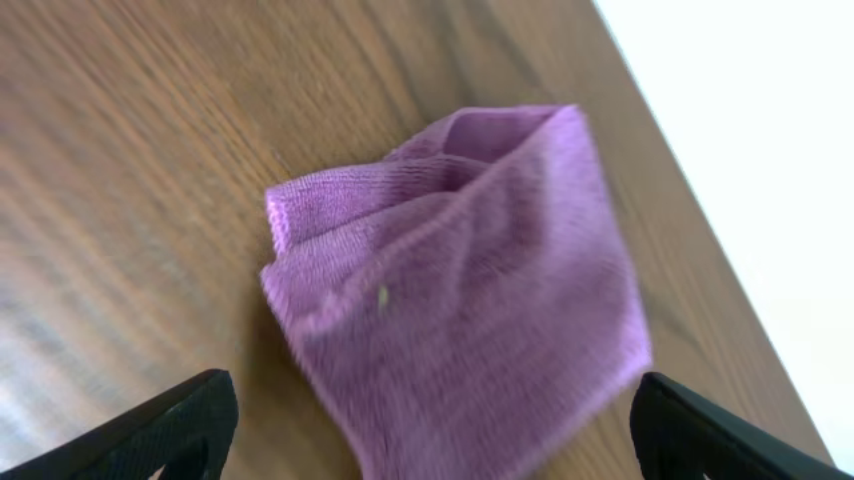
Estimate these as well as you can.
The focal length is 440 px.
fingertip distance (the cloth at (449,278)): 4 centimetres.
